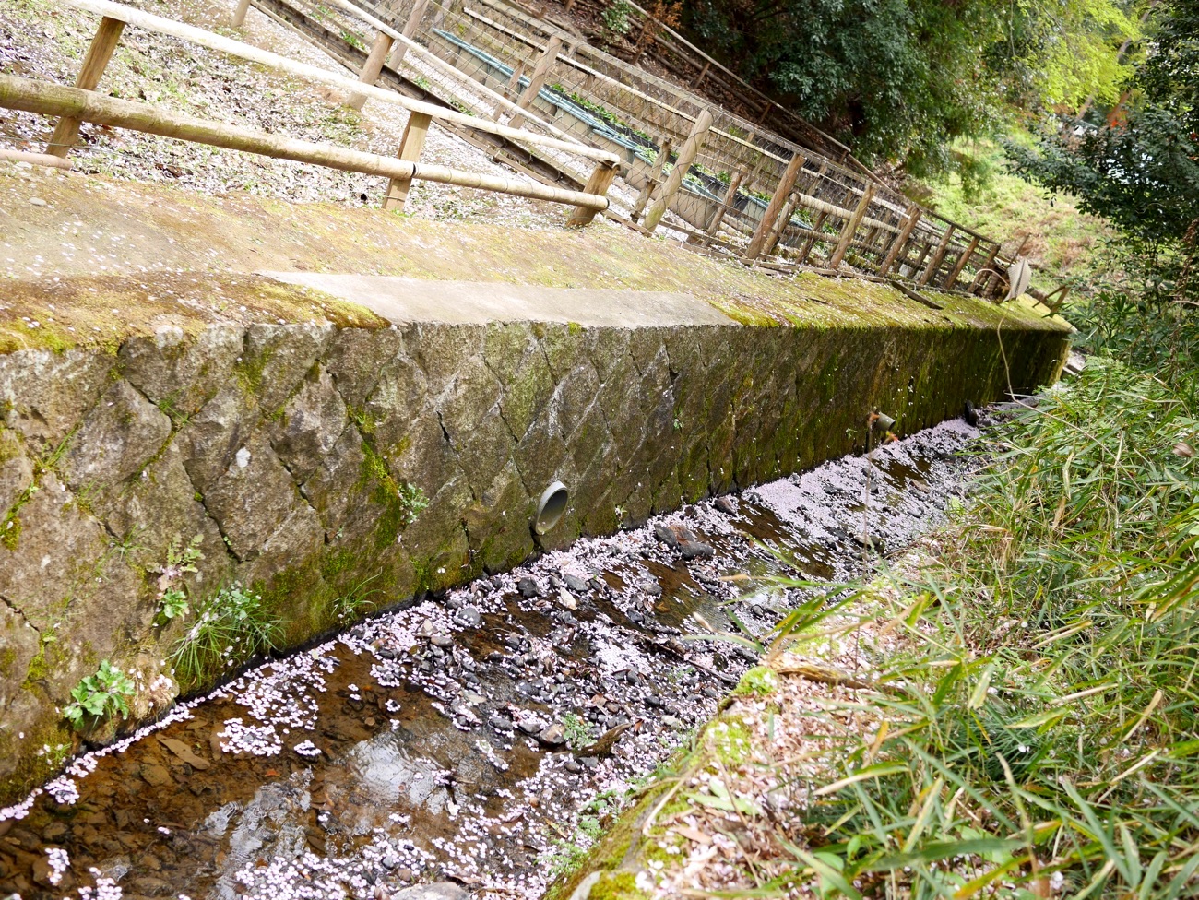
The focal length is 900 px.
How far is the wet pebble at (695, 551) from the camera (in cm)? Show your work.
Edge pixels: (678, 550), (713, 549)
Real span ≈ 23.7 cm
Apparent span = sqrt((713 - 678)^2 + (550 - 549)^2) = 35 px
Depth = focal length * real span / apparent span = 900 * 23.7 / 35 = 609.4 cm
